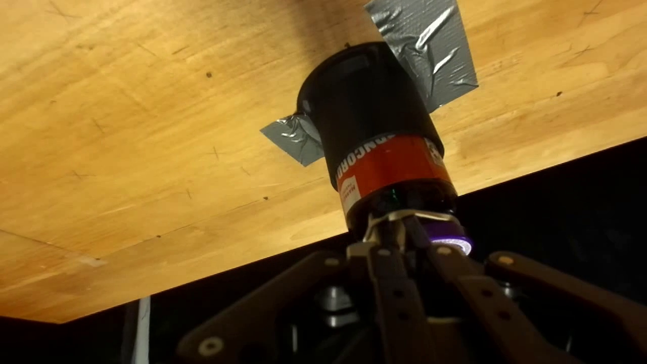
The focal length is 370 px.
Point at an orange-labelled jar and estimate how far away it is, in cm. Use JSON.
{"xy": [396, 158], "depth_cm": 21.8}
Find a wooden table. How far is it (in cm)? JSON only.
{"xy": [152, 127], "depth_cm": 27.5}
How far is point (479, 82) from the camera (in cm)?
30.3
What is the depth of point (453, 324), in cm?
9.6
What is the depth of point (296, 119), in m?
0.296
